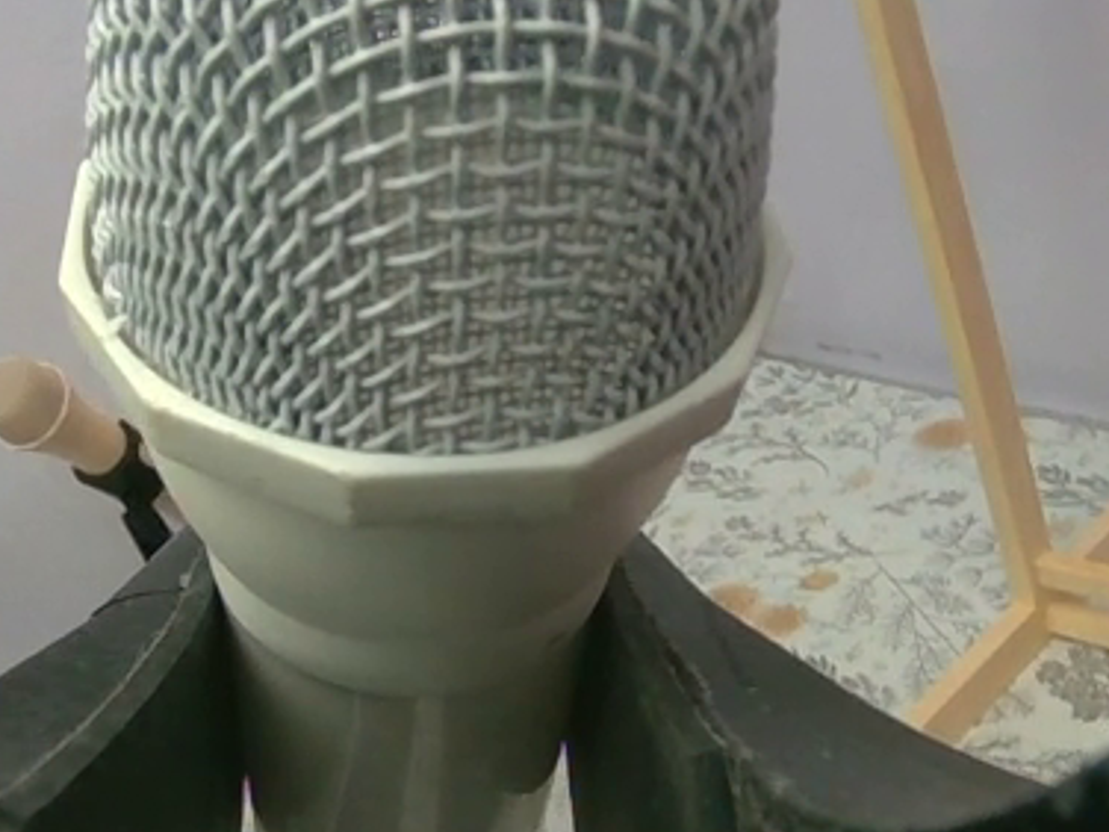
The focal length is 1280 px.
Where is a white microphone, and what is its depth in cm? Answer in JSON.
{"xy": [426, 269], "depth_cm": 7.5}
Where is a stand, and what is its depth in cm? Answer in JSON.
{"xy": [1095, 600], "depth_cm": 60.2}
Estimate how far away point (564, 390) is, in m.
0.08
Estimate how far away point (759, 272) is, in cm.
9.0
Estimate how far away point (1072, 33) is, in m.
0.68
